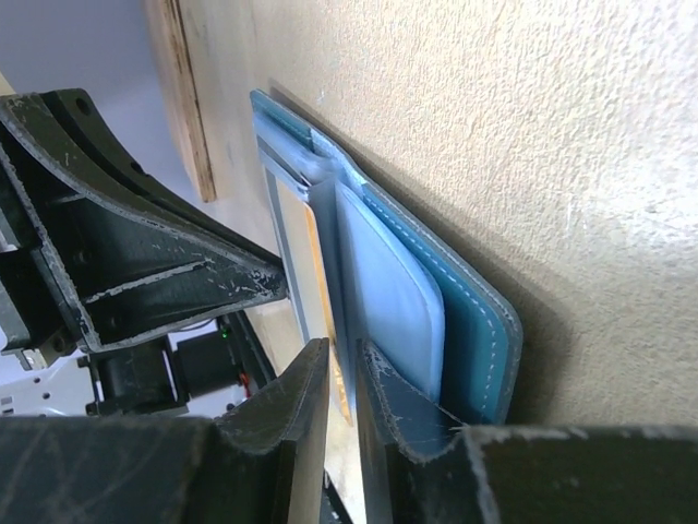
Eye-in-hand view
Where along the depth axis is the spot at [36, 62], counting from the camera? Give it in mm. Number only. 567
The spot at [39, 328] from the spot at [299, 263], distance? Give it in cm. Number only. 10.4
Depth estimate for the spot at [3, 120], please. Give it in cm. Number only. 15.6
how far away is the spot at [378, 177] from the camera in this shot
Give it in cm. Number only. 12.8
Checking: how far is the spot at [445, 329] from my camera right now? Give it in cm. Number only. 9.8
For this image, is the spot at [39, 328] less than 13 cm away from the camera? No
